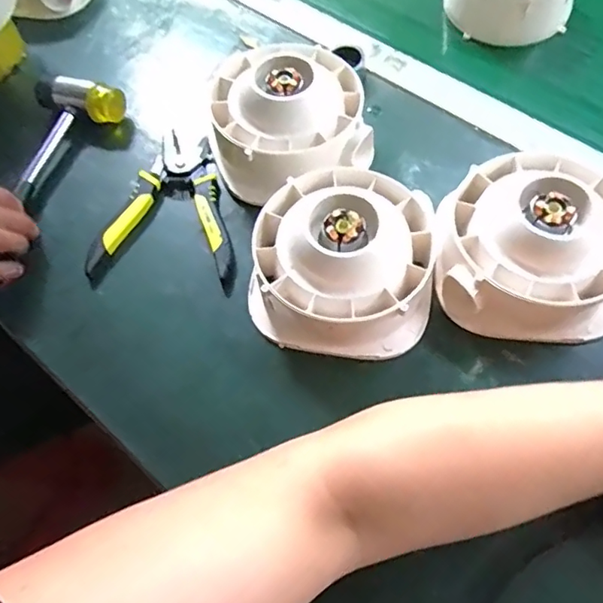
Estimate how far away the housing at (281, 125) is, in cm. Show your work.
Edges: (209, 130), (373, 130)
Real size: about 14.1 cm
Size in the image = 373 - 209 = 164 px
Focal length: about 530 px
Depth = focal length * real size / size in the image = 530 * 14.1 / 164 = 45.6 cm
